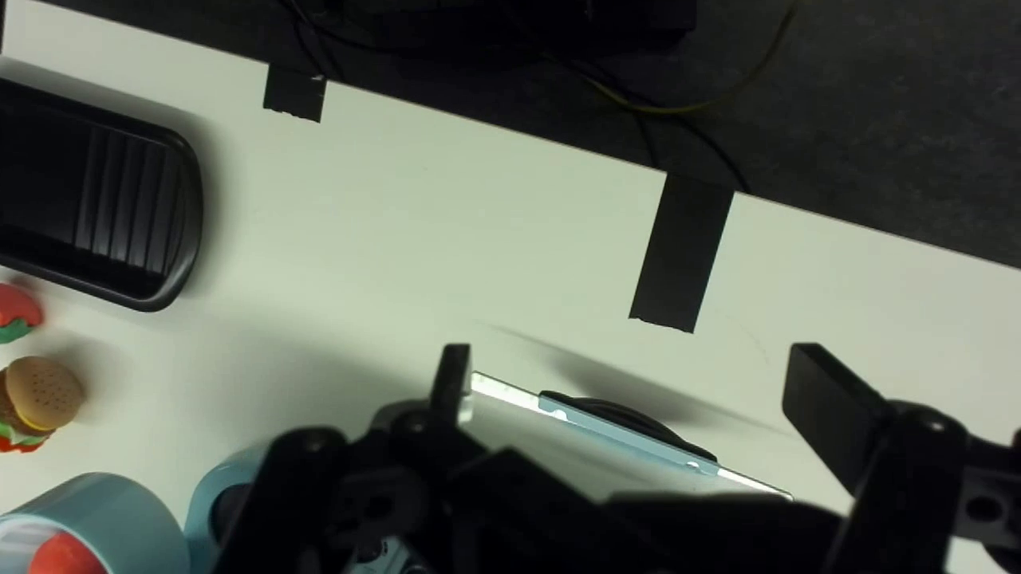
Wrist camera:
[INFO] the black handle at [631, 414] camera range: 460 mm
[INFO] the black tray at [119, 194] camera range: 496 mm
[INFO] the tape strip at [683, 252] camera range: 437 mm
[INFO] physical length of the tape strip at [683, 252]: 112 mm
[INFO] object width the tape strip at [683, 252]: 50 mm
